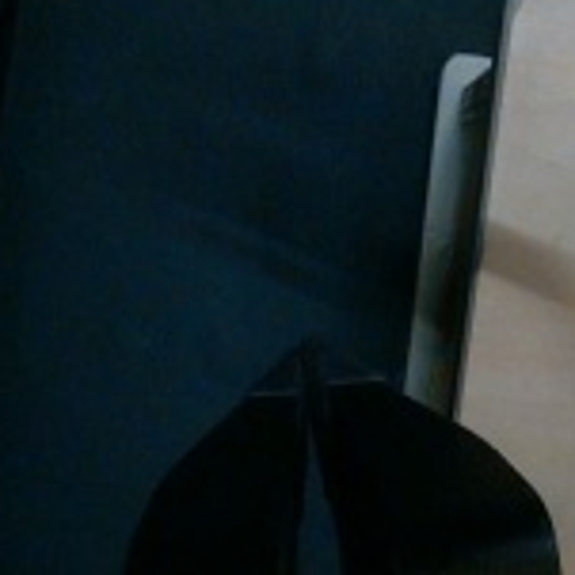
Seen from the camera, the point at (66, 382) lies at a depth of 274 millimeters.
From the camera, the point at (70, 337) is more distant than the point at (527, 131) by 153 millimeters.
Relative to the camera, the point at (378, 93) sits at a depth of 238 millimeters.
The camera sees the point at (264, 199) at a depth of 250 millimeters.
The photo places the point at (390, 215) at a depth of 243 millimeters.
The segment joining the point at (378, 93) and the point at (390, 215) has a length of 37 millimeters.
